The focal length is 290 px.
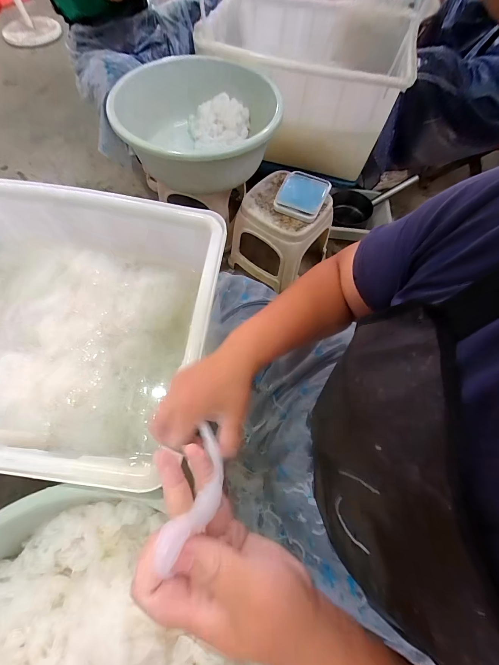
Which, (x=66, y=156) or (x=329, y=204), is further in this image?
(x=66, y=156)

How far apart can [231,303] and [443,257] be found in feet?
1.19

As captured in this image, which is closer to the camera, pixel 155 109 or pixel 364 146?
pixel 155 109

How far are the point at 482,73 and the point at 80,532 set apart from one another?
5.622 ft

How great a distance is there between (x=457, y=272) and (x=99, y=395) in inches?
23.31

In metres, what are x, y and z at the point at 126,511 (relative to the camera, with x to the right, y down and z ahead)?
(-0.179, 0.261, 0.418)

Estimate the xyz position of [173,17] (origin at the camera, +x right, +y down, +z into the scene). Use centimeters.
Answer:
(-27.2, -112.2, 102.6)

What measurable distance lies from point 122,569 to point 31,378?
0.40 meters

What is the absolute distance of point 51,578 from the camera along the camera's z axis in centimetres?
39.5

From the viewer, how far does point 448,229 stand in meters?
0.22

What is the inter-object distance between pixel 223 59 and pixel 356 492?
118.4 centimetres

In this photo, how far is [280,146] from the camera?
110.1cm

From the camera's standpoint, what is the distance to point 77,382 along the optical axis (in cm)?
56.9

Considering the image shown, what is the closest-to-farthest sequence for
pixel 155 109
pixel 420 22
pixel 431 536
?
pixel 431 536
pixel 155 109
pixel 420 22

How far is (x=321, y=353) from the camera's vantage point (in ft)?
1.62

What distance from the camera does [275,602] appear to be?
167mm

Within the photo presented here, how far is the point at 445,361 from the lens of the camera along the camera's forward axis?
0.20 meters

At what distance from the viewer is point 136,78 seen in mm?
780

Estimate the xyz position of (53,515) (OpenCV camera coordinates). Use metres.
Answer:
(-0.294, 0.276, 0.433)

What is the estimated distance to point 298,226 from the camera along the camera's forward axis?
33.16 inches

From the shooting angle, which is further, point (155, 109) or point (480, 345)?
point (155, 109)

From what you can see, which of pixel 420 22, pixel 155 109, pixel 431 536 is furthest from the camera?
pixel 420 22

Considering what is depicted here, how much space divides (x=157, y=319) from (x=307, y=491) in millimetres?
458
